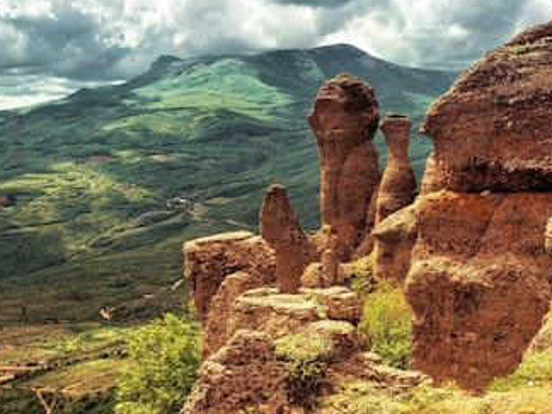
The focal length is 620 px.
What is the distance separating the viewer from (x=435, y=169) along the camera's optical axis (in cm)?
3182

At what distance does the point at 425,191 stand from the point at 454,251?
20.3ft

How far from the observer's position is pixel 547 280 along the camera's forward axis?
2606cm

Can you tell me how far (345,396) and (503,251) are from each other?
13.8m

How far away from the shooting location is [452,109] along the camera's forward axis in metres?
30.0

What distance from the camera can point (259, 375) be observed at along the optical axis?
1749 centimetres

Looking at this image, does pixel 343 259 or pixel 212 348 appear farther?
pixel 343 259

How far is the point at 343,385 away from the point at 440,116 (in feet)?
56.2

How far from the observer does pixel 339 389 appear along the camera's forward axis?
56.8 ft

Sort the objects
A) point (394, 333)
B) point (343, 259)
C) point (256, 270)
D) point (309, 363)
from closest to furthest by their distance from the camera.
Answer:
point (309, 363)
point (256, 270)
point (394, 333)
point (343, 259)

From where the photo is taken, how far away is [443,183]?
101ft

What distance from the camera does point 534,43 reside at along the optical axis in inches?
1150

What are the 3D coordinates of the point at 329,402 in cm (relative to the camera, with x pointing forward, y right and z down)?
(1681, 149, 542)

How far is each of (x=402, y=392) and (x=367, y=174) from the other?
45142 millimetres

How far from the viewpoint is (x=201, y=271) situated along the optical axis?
3273cm

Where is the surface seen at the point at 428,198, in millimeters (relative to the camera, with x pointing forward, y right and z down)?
(30957, 7539, -378)

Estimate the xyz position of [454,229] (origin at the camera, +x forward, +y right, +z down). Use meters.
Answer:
(29.31, 8.36, 1.08)

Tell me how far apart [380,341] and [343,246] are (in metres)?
21.7

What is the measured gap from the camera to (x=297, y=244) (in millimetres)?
57197

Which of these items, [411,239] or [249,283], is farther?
[411,239]

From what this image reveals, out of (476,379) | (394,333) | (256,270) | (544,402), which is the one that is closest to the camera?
(544,402)

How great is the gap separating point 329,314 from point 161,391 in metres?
18.6

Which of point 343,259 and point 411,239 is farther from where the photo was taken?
point 343,259
